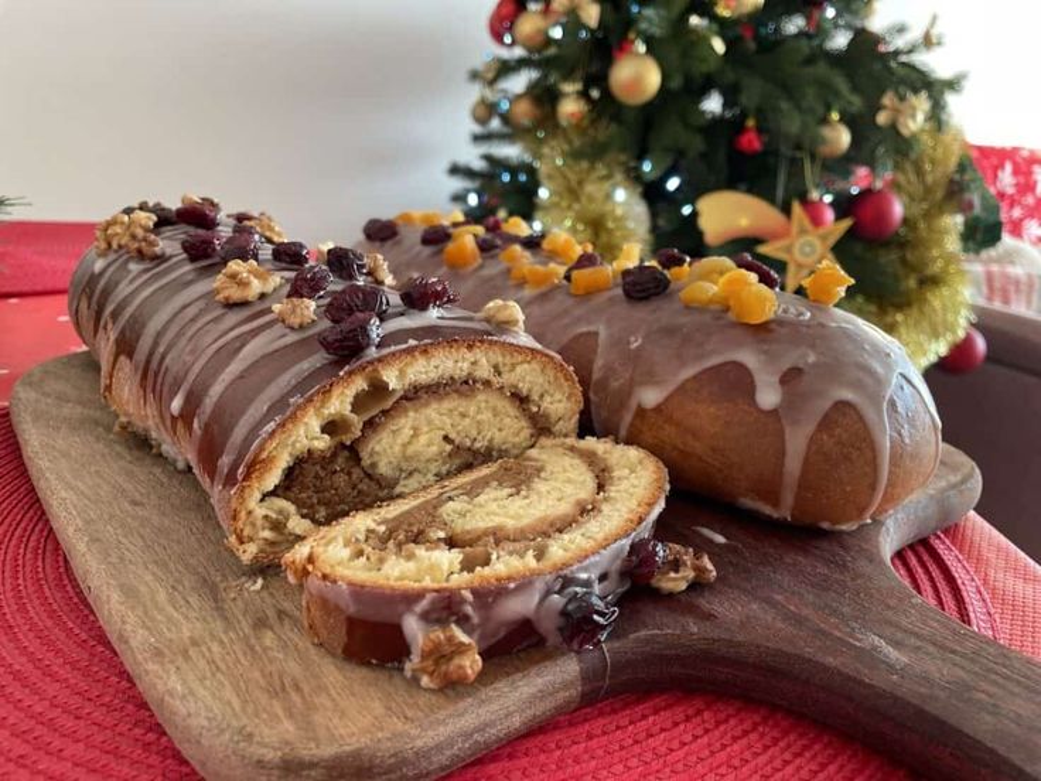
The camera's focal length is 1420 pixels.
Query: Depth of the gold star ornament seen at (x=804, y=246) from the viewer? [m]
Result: That's 0.766 meters.
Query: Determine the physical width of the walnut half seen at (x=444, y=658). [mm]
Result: Just about 20 millimeters.
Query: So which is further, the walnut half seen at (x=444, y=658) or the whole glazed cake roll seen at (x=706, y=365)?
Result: Looks like the whole glazed cake roll.
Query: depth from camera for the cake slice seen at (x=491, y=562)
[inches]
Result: The cake slice seen at (x=491, y=562) sits about 15.5 inches away.
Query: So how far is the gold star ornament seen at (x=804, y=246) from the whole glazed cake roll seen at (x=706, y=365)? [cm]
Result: Close to 31.5 centimeters.
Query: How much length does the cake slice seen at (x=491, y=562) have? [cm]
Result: Roughly 10.2 centimeters at its longest.
